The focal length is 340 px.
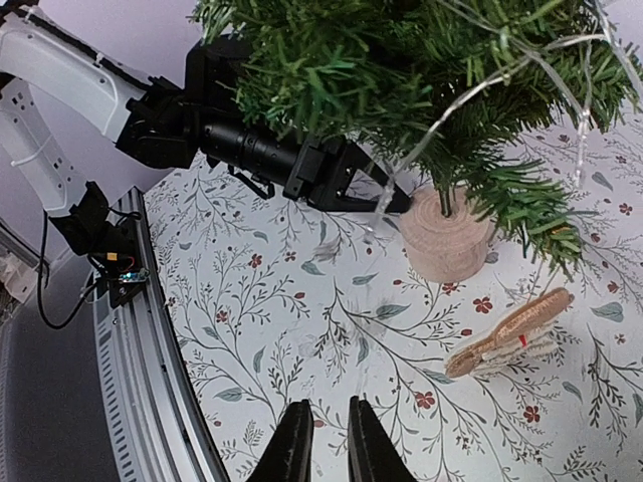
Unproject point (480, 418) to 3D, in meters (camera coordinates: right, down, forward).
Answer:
(0.121, 0.138, 0.220)

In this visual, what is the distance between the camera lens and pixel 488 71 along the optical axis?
0.110m

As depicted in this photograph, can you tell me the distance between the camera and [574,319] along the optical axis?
0.232m

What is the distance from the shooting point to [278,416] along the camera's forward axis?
0.910ft

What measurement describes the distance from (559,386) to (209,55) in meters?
0.379

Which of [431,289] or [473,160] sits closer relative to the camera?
[473,160]

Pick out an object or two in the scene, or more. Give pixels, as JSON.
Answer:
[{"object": "flat tan ornament", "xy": [508, 336]}, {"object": "thin light wire", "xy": [450, 109]}]

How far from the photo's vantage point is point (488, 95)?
0.138 m

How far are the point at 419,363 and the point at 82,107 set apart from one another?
0.383m

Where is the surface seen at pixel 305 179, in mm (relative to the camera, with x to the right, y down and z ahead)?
(-13, -47, 269)

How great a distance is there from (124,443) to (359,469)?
38.6cm

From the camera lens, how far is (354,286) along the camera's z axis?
33.4 centimetres

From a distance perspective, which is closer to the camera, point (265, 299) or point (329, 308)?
point (329, 308)

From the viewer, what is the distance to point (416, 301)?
301 millimetres

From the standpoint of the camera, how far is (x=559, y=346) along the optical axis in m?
0.225

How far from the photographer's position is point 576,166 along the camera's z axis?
1.026 feet

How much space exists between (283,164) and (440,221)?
5.66 inches

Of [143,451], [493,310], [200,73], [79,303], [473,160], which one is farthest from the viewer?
[79,303]
